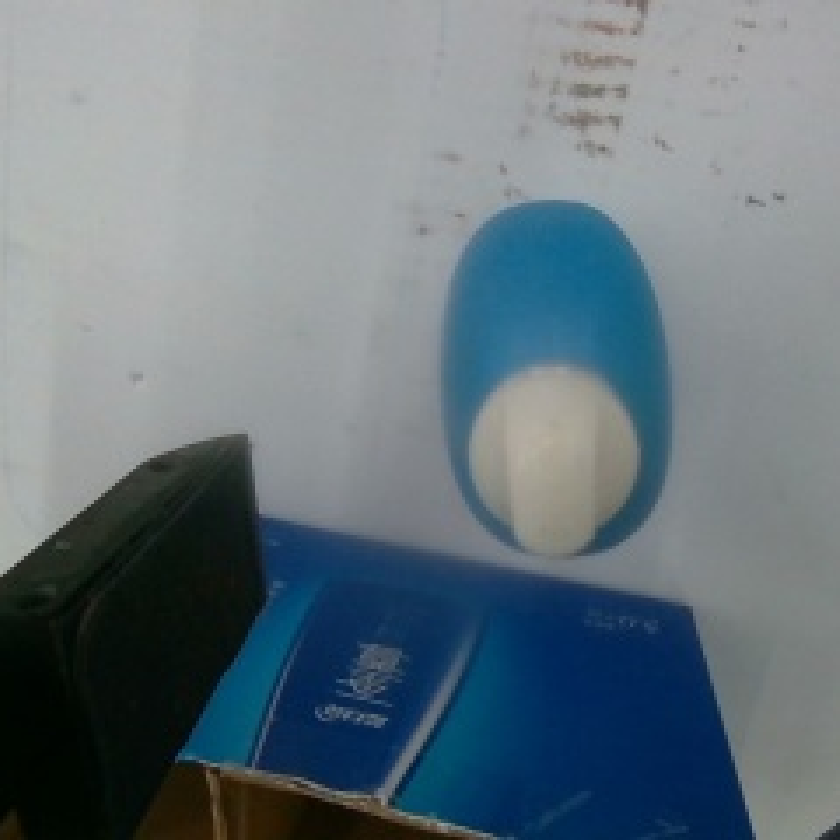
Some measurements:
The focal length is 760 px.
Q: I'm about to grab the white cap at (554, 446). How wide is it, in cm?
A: 3.3 centimetres.
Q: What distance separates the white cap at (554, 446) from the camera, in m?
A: 0.140 metres.
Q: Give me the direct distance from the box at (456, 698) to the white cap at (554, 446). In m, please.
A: 0.146 metres.
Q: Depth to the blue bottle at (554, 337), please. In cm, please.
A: 15.6 centimetres.
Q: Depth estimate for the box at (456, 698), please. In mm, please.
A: 254 millimetres.
